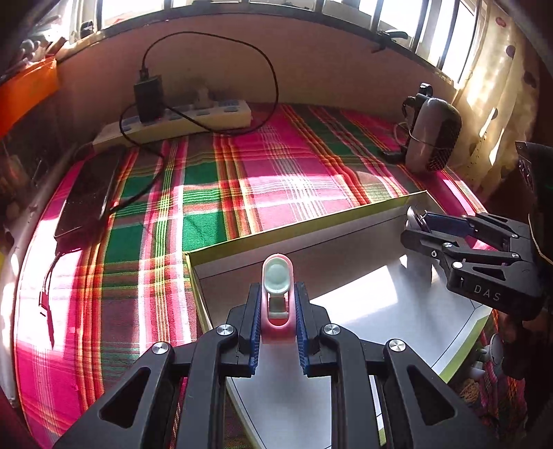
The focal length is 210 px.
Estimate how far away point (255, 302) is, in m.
0.097
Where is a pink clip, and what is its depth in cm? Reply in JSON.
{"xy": [277, 276], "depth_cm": 11.3}
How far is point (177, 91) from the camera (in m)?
0.300
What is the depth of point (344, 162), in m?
0.263
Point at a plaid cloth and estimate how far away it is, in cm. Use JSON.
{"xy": [121, 295], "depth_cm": 12.5}
